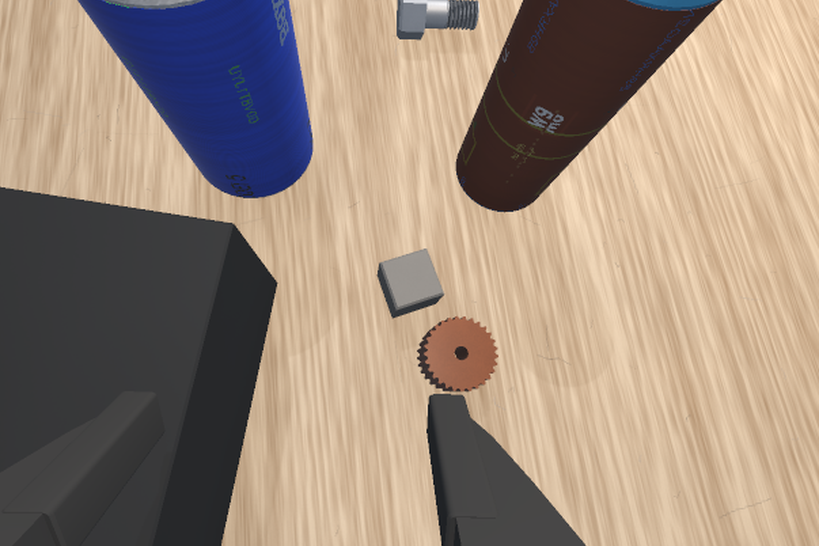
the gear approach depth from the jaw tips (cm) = 8.1
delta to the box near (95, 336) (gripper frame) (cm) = left by 6.6; up by 0.8; forward by 2.6
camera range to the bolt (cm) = 24.2
